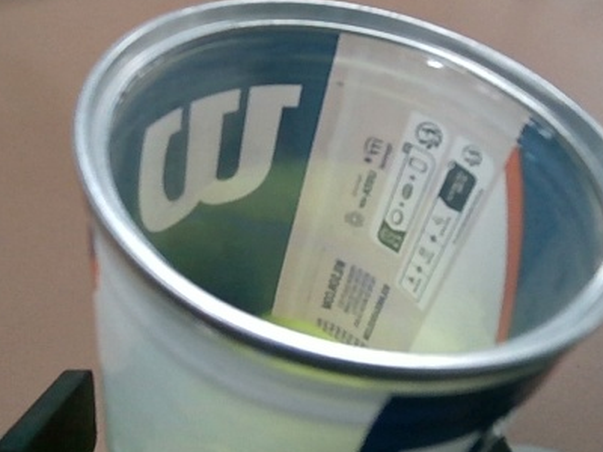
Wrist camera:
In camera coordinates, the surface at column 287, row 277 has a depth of 17.8 centimeters.
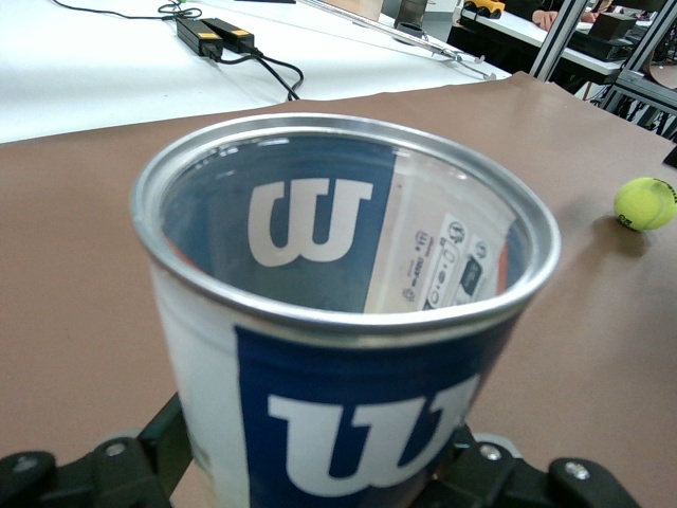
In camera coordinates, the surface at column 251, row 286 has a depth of 14.2 centimeters.
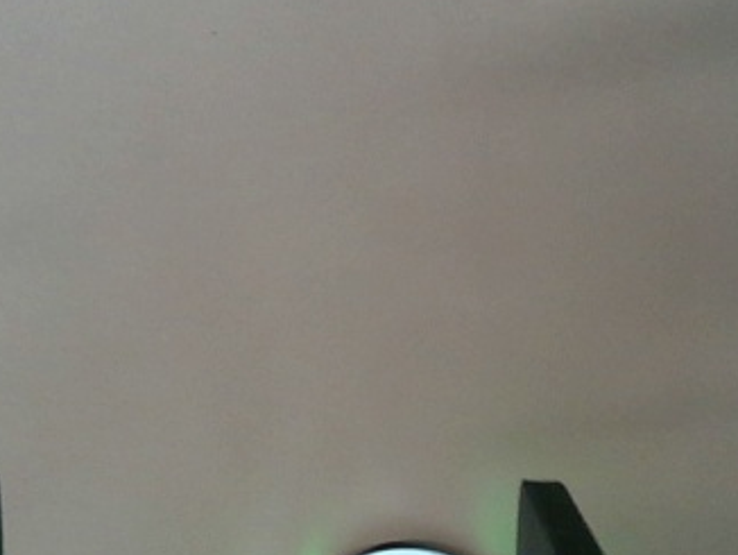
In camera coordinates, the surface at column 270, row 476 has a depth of 71.2 centimeters.
